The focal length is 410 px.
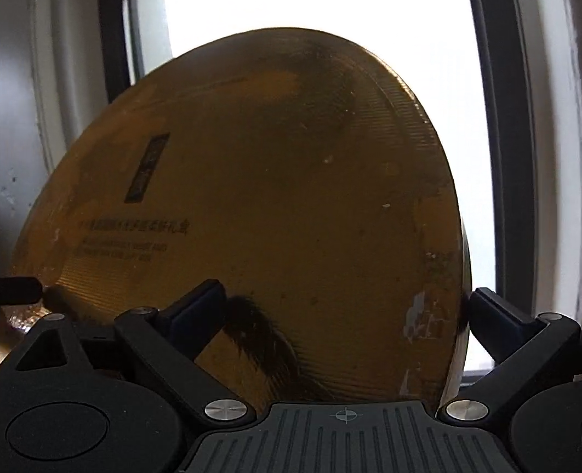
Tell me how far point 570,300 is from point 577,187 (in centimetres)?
10.6

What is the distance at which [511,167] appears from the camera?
1.050 ft

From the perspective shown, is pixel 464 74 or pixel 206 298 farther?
pixel 464 74

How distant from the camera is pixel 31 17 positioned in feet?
1.169

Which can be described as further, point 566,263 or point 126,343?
point 566,263

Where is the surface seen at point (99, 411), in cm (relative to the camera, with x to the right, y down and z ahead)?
(-3.4, 3.0, 6.1)

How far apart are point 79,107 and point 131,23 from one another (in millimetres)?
119

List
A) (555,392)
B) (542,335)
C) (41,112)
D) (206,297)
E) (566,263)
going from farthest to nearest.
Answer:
(41,112) > (566,263) > (206,297) > (542,335) > (555,392)

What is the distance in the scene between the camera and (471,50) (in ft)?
1.036

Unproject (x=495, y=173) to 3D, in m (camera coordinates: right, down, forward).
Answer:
(0.185, -0.056, 0.337)

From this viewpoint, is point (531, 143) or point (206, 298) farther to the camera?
point (531, 143)

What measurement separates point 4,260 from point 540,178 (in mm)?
698

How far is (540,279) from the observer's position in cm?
33.5

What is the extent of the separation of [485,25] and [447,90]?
0.072 meters

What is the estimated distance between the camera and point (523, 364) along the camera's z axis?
0.068 meters

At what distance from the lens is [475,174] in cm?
35.7

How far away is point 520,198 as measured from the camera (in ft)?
1.063

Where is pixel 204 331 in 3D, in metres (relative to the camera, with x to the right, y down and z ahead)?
(-0.027, 0.029, 0.123)

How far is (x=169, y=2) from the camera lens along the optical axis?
1.358 ft

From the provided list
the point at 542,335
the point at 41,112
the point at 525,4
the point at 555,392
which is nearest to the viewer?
the point at 555,392

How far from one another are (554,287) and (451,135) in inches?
6.97

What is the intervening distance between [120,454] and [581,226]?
337 mm

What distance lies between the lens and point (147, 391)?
0.067 metres
